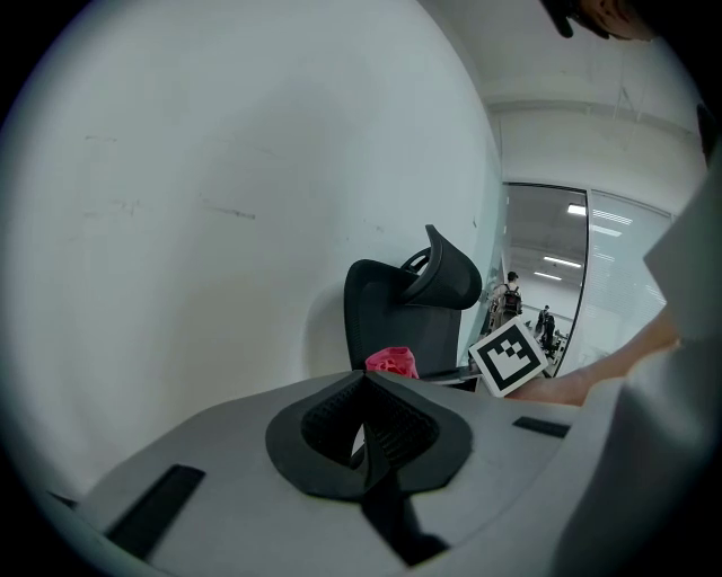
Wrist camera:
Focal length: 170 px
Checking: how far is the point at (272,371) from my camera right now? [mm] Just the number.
276
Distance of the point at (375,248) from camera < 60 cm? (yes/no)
Yes
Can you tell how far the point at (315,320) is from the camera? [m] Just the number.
0.321
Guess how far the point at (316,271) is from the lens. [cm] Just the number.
30.5
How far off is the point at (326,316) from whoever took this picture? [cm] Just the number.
33.6
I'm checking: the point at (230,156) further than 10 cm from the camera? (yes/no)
Yes
